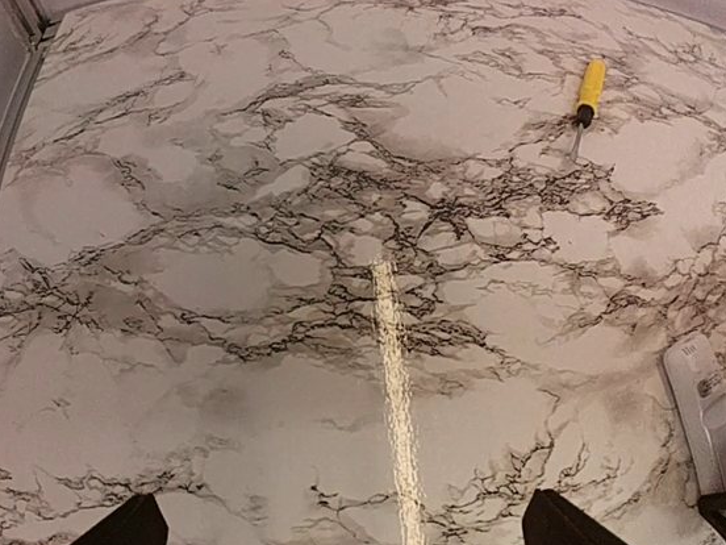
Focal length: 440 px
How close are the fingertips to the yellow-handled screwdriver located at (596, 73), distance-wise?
41.8 centimeters

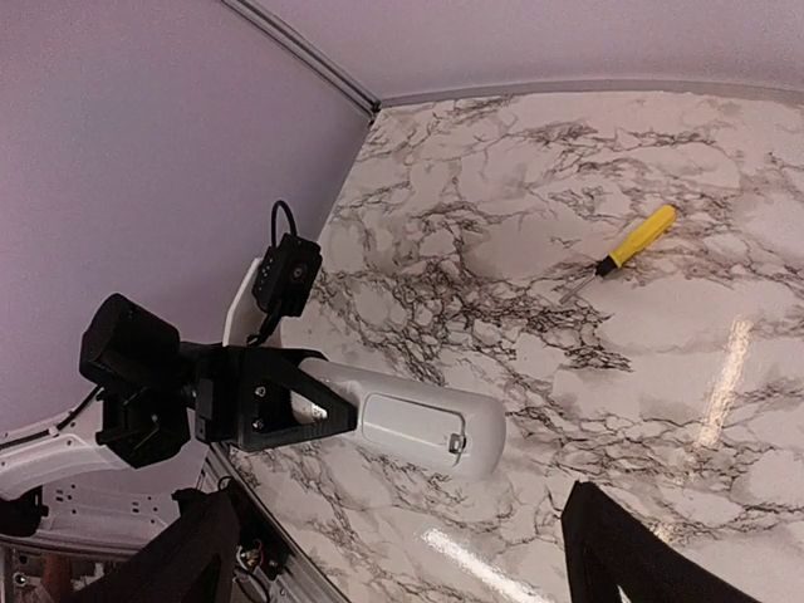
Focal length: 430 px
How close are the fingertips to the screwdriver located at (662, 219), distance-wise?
38.3 centimeters

